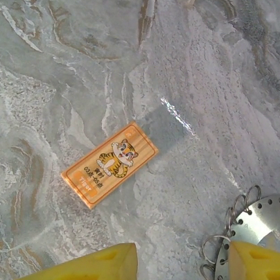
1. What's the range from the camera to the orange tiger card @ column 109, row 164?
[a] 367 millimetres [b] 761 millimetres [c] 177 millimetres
c
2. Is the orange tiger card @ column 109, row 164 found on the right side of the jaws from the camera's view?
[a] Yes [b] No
b
